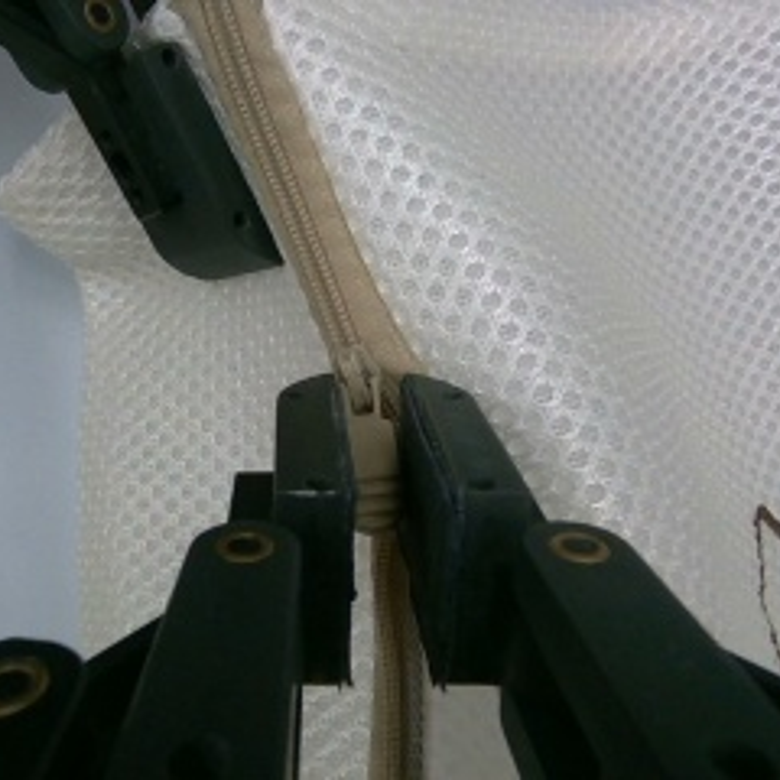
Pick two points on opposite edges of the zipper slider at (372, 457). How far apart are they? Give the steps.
Real size ~ 2.5 cm
Edge pixels: (359, 345), (381, 532)
Apparent size = sqrt((381 - 359)**2 + (532 - 345)**2) = 188 px
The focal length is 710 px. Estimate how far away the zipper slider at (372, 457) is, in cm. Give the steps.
Distance = focal length * real size / apparent size = 710 * 2.5 / 188 = 9.4 cm
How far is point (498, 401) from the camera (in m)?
0.095
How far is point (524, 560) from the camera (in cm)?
6.7
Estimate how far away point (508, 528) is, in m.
0.072
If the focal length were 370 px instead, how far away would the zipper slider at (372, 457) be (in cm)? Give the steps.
Distance = focal length * real size / apparent size = 370 * 2.5 / 188 = 4.9 cm
